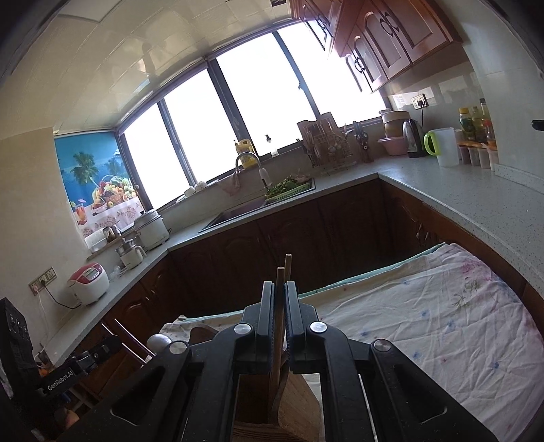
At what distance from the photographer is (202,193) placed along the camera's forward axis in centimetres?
176.0

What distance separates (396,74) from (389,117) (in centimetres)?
44.3

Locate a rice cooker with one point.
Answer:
(89, 282)

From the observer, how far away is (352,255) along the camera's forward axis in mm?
1181

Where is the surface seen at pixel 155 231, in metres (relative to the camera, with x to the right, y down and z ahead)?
(-1.032, -0.015, 1.581)

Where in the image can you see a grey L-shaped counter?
[459,190]

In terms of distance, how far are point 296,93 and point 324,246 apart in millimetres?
1306

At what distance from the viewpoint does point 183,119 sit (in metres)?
1.71

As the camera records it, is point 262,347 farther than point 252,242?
No

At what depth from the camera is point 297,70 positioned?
4.558ft

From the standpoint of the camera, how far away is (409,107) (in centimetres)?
108.9

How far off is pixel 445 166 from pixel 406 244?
40.9cm

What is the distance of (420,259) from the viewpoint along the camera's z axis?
356 mm

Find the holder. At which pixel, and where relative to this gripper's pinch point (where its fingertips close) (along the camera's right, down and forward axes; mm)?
[299, 405], offset (20, 119, 13)

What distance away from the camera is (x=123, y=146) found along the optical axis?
70.77 inches

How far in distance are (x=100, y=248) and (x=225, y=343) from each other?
6.029 feet

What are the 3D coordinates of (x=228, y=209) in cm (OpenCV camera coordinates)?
(-40.2, -20.1, 173.0)

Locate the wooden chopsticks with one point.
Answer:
(285, 272)

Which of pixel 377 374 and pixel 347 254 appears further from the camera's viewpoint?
pixel 347 254

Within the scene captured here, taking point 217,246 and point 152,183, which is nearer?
point 217,246

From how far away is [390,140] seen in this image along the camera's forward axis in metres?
1.13
